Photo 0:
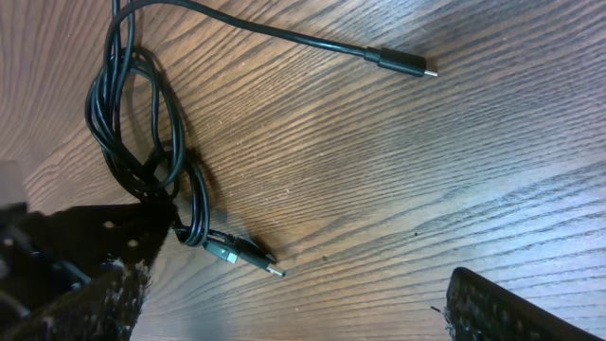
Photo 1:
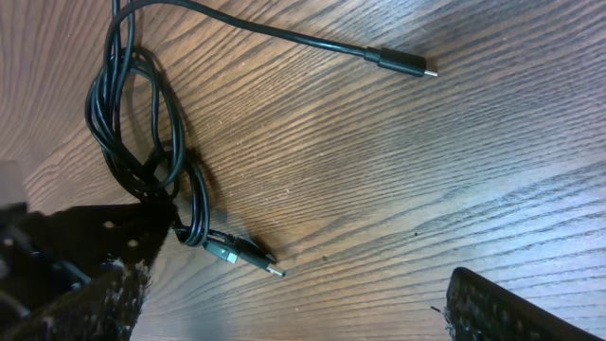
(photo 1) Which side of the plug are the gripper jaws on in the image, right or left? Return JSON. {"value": "left"}
